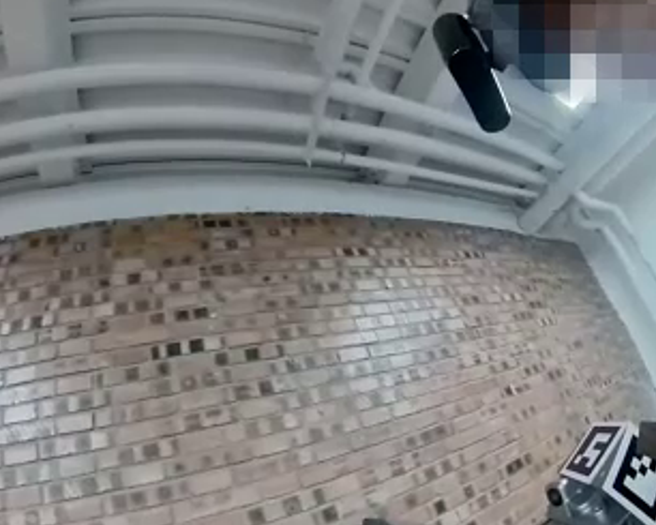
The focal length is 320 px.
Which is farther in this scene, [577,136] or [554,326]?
[577,136]

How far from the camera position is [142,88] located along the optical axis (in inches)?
53.88

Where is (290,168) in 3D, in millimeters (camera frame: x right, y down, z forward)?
(-205, -516, 1820)

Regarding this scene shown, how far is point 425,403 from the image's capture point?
1065 mm

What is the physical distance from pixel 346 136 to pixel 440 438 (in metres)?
1.302

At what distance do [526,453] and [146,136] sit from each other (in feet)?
6.901

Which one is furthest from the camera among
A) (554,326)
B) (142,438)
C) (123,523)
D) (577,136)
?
(577,136)

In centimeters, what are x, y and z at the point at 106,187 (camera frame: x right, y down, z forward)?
(-106.8, -40.8, 149.0)

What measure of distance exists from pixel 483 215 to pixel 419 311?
132.5cm

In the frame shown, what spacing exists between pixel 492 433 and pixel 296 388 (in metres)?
0.791

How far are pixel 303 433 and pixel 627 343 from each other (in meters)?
2.632

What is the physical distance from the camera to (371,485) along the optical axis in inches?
31.76

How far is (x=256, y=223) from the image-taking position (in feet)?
5.091

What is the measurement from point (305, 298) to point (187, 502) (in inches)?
32.61

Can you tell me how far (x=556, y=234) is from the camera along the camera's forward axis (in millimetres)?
2529

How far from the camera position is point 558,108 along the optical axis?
211.2cm

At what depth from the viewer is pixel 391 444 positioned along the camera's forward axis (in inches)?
36.24

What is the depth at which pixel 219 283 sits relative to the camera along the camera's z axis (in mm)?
1244

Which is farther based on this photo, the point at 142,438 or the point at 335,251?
the point at 335,251

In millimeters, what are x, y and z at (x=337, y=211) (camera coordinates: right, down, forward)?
(50, -280, 1804)

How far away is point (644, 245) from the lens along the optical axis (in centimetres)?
204.4

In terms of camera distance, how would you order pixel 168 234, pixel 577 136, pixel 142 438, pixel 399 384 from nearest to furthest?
pixel 142 438, pixel 399 384, pixel 168 234, pixel 577 136

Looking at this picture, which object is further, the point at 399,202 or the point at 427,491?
the point at 399,202
